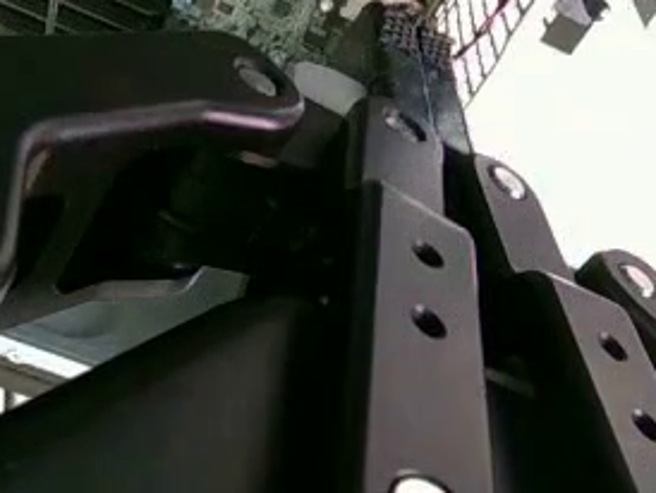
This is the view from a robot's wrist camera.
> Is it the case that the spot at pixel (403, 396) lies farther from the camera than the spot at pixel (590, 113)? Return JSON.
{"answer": false}
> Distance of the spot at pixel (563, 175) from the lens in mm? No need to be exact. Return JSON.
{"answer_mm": 419}
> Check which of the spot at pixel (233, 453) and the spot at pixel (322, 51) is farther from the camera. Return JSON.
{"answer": "spot at pixel (322, 51)"}
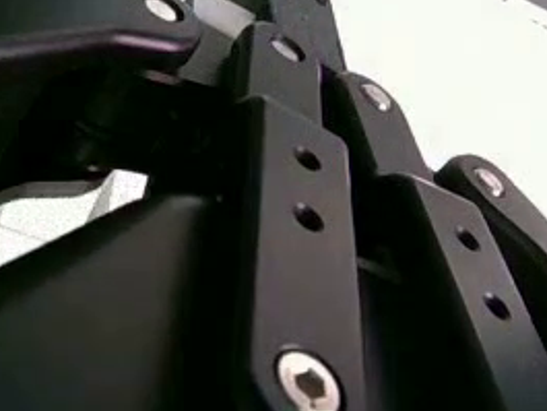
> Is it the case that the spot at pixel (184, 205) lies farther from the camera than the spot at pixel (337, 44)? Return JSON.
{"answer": false}
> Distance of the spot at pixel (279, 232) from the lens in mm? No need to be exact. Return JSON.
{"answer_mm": 87}
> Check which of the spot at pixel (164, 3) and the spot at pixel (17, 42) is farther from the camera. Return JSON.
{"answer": "spot at pixel (164, 3)"}
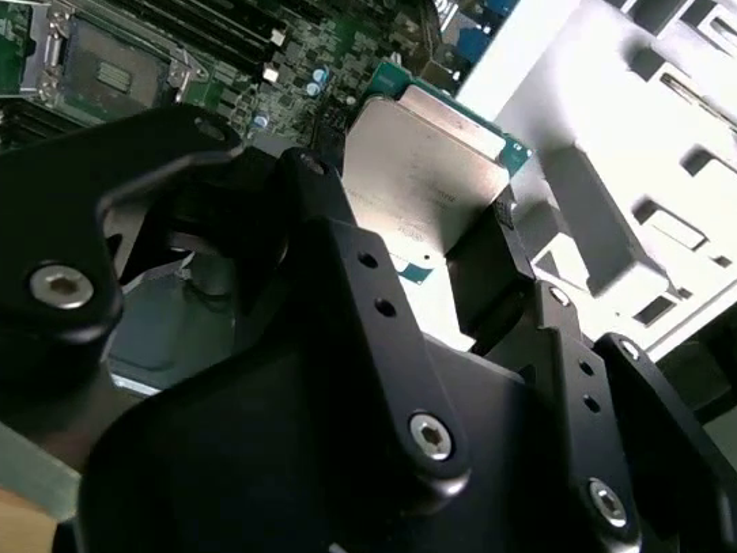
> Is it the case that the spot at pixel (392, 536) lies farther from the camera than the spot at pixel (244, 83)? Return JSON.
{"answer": false}
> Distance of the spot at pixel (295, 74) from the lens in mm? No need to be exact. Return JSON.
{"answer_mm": 332}
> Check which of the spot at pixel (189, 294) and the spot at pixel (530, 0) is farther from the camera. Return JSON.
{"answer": "spot at pixel (189, 294)"}
